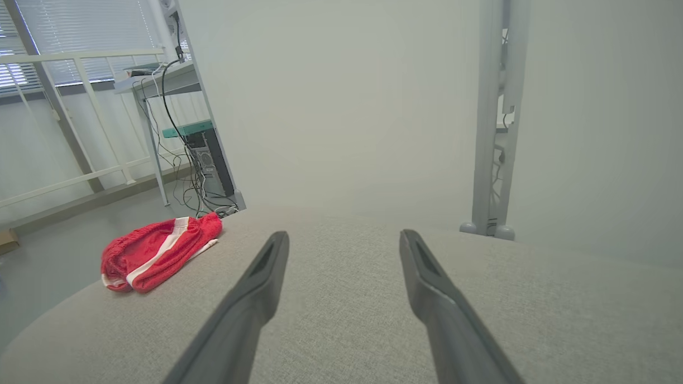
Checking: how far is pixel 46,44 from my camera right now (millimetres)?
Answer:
It's roughly 1871 millimetres from the lens.
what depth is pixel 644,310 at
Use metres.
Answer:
Depth: 0.21 metres.
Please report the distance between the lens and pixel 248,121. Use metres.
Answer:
Estimated at 0.99 metres.
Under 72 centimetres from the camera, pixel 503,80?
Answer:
Yes
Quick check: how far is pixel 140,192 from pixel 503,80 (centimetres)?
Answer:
Best guess: 275 centimetres.
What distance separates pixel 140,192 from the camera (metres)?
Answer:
Roughly 2.35 metres.
